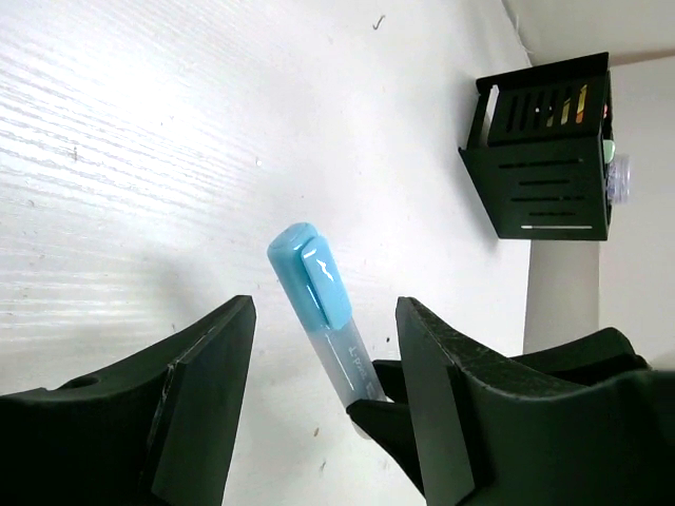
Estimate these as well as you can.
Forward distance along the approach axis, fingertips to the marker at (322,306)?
0.008 metres
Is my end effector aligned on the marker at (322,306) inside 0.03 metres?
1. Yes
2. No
1
